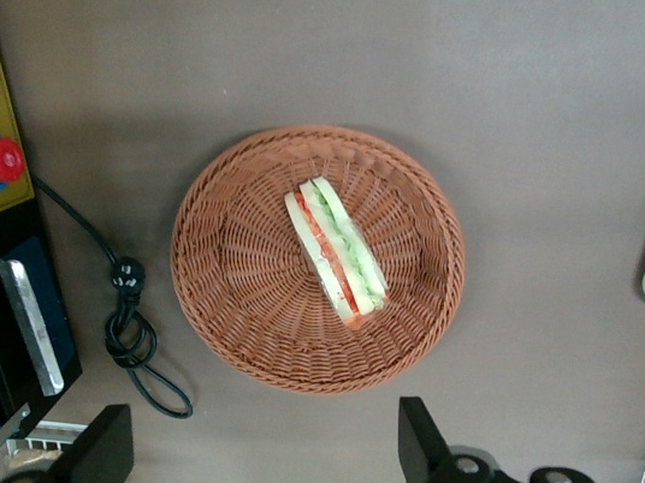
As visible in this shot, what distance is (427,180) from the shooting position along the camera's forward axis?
0.425m

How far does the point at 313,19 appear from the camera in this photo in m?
0.435

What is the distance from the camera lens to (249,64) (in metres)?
0.452

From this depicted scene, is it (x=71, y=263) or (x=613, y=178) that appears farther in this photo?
(x=71, y=263)

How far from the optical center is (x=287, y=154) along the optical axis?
0.455 meters

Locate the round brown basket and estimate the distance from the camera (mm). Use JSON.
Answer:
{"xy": [223, 292], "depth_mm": 520}

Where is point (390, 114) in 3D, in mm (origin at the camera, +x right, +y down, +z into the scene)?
(67, -126, 460)

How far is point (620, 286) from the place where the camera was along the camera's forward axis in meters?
0.511

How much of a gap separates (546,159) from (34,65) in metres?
0.523

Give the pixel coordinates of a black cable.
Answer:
[131,326]

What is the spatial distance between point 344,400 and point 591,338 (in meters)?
0.304

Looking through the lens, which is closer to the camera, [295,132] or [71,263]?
[295,132]

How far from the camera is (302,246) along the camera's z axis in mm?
467

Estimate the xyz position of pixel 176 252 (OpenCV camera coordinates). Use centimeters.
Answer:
(-14.6, 1.1, 46.8)

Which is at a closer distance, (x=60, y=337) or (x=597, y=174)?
(x=597, y=174)

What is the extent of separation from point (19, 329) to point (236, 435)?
0.296 m

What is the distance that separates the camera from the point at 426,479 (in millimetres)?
104

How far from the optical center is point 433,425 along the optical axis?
12.5 centimetres

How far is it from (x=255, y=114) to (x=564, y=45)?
0.301m
